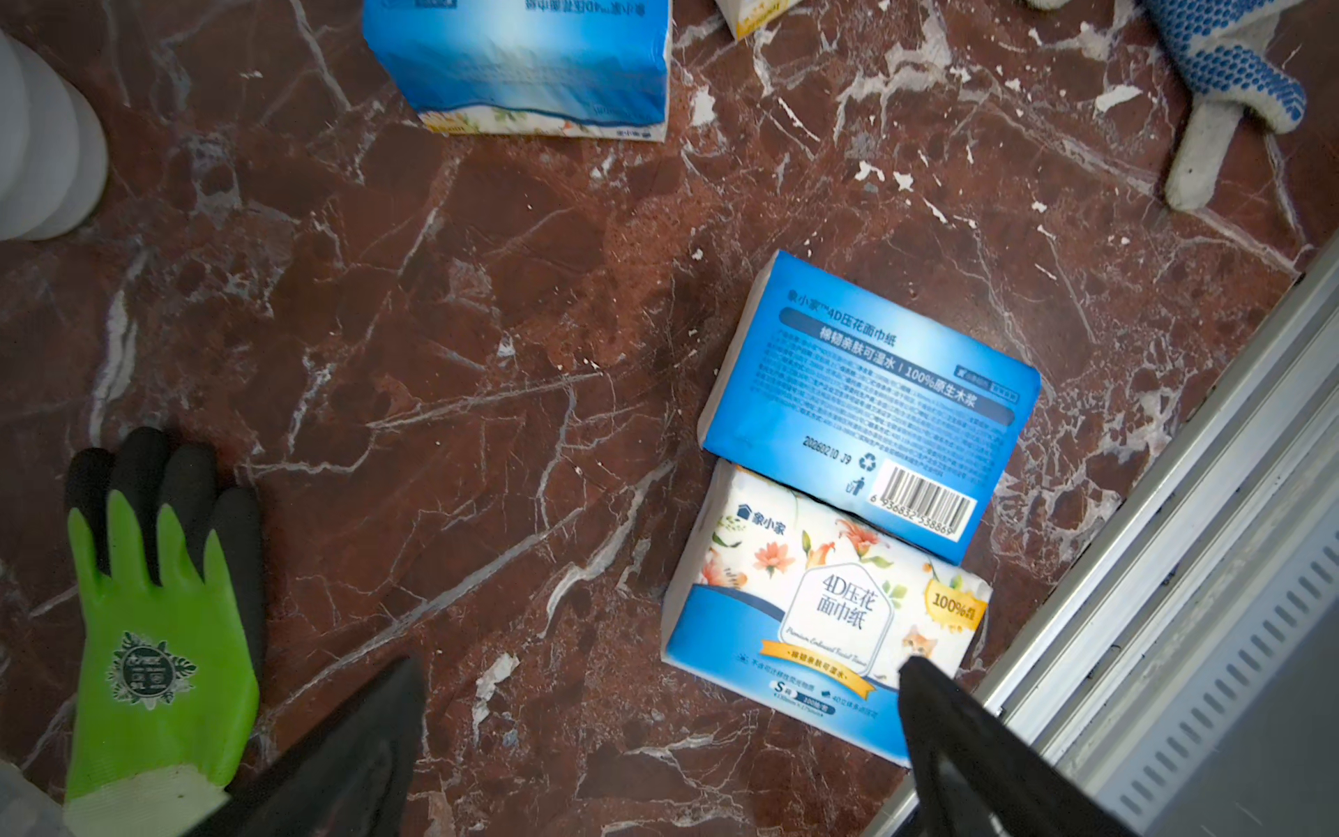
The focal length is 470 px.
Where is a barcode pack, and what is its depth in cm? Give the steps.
Pixel: (867, 411)
Edges: (758, 700), (926, 318)
Apparent size = sqrt((926 - 758)^2 + (700 - 318)^2) = 417 px
Actual size ≈ 17.6 cm
Distance = focal length * actual size / apparent size = 470 * 17.6 / 417 = 19.8 cm
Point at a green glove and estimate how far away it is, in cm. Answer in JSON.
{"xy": [164, 538], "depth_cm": 25.3}
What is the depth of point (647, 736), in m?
0.286
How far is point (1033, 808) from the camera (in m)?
0.062
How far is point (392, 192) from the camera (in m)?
0.270
